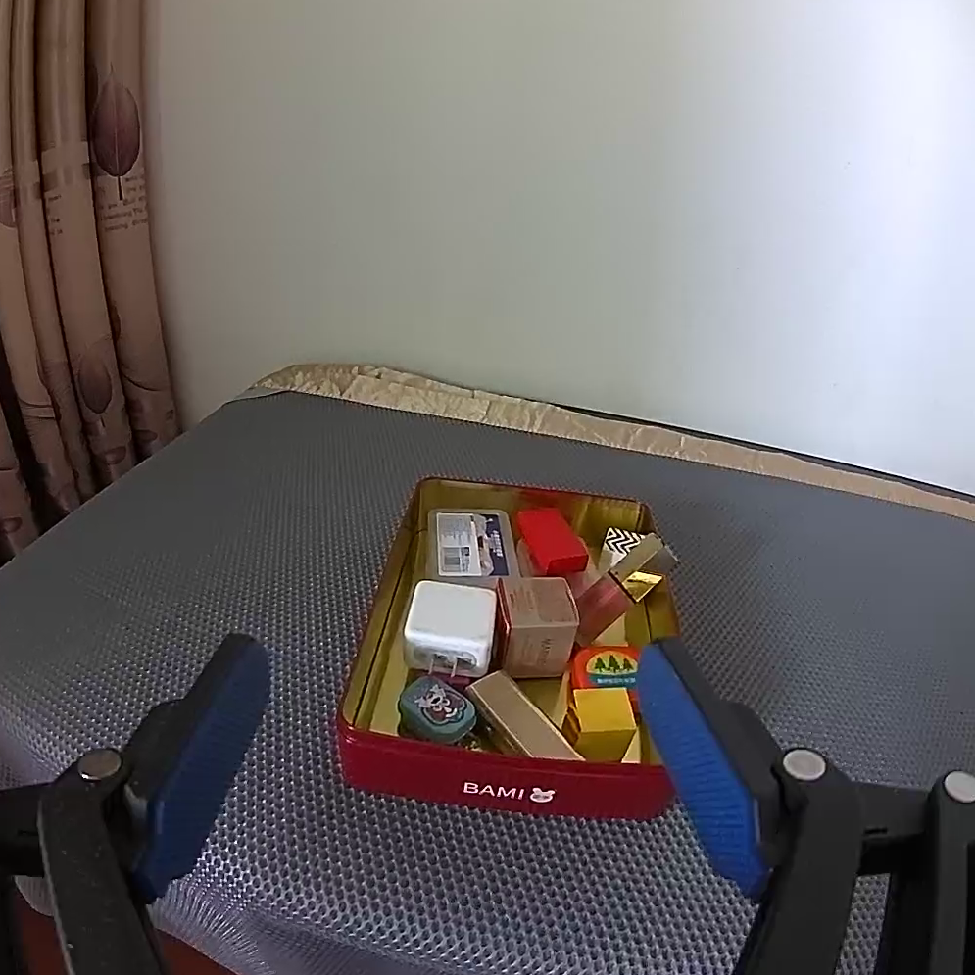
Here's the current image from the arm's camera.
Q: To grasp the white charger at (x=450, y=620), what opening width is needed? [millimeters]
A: 50
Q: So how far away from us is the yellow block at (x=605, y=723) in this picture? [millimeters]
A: 287
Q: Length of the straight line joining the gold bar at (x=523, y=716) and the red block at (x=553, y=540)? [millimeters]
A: 139
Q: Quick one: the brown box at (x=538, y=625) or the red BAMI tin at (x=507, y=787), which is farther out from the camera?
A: brown box
